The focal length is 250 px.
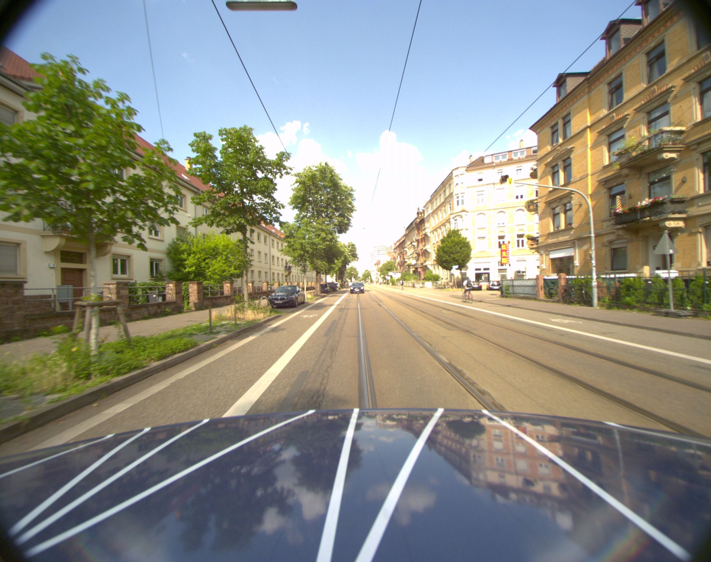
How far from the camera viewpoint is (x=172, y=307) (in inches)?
470

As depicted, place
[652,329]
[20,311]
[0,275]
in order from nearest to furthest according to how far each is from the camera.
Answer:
[20,311], [652,329], [0,275]

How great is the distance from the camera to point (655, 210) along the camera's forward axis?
44.2 feet

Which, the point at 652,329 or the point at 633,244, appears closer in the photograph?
the point at 652,329

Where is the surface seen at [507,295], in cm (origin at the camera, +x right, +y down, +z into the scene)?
(1129, 88, 1875)

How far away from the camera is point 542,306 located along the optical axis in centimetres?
1424

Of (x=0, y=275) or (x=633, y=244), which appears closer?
(x=0, y=275)

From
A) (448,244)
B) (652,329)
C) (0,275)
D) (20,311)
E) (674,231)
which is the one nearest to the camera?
(20,311)

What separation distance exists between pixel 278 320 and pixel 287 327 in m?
2.32

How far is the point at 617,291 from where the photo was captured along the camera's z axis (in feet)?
36.9

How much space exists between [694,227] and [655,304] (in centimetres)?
730

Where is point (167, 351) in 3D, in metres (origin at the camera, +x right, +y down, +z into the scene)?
(-4.11, 1.47, 5.42)

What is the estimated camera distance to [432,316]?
1155cm

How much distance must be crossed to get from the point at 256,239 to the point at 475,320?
3413cm

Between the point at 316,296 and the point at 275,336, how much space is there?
729 inches

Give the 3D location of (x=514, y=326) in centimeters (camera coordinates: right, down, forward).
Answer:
(551, 151, 874)

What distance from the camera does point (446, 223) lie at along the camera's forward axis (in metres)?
47.8

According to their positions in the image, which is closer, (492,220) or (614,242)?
(614,242)

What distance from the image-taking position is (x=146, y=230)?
16.0 ft

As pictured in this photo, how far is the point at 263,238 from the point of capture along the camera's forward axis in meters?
39.7

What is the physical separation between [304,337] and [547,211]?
24.9m

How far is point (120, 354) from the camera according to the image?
519 cm

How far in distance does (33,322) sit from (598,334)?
16.1 m
